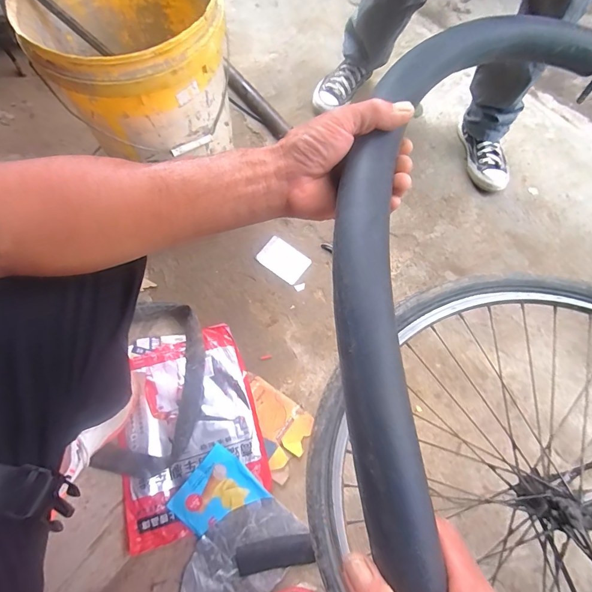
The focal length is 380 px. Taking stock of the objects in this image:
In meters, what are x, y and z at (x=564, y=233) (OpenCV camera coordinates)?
(0.659, -0.154, 0.928)

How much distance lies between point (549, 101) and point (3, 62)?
1675 millimetres

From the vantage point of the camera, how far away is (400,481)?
0.735ft

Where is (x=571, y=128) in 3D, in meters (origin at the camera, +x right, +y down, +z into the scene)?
(0.884, -0.538, 1.204)

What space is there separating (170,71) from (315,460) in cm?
58.5

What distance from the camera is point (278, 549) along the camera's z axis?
2.011 ft

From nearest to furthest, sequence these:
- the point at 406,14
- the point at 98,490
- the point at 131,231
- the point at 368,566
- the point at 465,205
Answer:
the point at 368,566 < the point at 131,231 < the point at 98,490 < the point at 406,14 < the point at 465,205

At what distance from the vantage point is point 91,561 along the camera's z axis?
0.58m

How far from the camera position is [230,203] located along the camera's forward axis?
319 mm

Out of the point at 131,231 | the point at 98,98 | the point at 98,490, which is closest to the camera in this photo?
the point at 131,231

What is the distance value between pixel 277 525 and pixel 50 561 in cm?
33.3

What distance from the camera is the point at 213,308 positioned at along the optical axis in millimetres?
790

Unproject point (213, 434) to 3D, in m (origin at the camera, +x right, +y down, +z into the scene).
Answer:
(-0.148, 0.247, 0.685)

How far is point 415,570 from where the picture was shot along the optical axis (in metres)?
0.22

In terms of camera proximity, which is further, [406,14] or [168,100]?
[406,14]

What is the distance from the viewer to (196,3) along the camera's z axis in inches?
27.25

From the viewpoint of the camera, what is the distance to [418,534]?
220 millimetres

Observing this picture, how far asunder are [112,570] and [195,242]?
59.9 cm

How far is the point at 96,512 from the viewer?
608 millimetres

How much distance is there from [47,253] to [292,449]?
1.702 ft

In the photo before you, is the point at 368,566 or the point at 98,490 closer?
the point at 368,566

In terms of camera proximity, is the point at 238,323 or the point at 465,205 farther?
the point at 465,205

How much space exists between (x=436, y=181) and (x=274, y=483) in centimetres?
79.3
